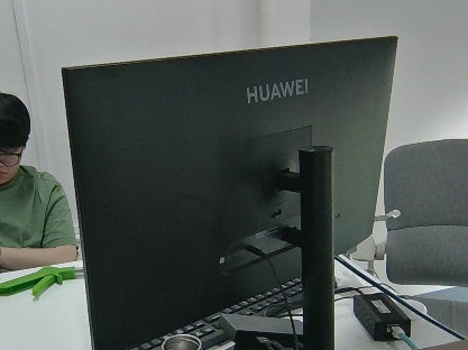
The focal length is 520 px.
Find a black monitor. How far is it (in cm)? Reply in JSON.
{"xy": [184, 141], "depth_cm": 55.8}
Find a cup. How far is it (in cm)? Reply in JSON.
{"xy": [186, 344], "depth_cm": 75.7}
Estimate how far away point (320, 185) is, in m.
0.59
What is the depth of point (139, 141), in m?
0.53
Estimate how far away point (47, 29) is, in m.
2.16
